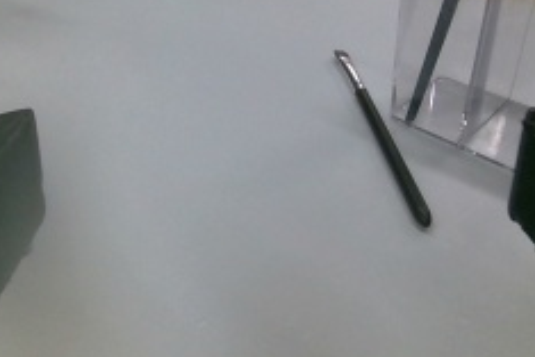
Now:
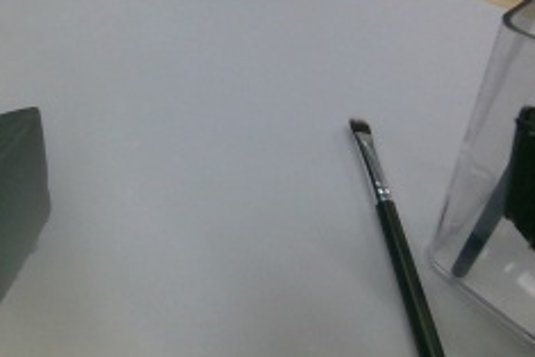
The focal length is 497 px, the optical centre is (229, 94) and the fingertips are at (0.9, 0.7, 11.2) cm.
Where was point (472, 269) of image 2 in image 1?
[417, 116]
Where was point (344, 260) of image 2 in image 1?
[336, 122]
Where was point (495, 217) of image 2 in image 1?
[423, 87]
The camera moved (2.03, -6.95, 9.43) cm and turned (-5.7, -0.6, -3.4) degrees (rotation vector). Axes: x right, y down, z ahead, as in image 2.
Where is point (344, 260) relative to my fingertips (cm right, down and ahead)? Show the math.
In image 1: (336, 122)
Lens distortion: small
Corrected for the turn = (336, 122) rotated by (5.7, 0.6, 3.4) degrees = (341, 79)
Parallax in y = 79 - 260 = -181 px
Pixels from centre = 79 - 94 = -15 px
Depth = (focal length × move down - pixels from centre × move ahead) / parallax = (497 × (-6.95) - (-15) × 9.43) / (-181) = (-3454.15 - (-141.45)) / (-181) = -3312.7 / (-181) = 18.3 cm
Right of the camera = (x - centre x) × depth / focal length = (344 - 229) × 18.3 / 497 = 4.2 cm
Down from the camera = (y - centre y) × depth / focal length = (260 - 94) × 18.3 / 497 = 6.1 cm
Offset = (right, down, depth) - fingertips = (4.2, 6.1, 18.3) - (0.9, 0.7, 11.2) = (3.3, 5.4, 7.1) cm
Between the fingers? no
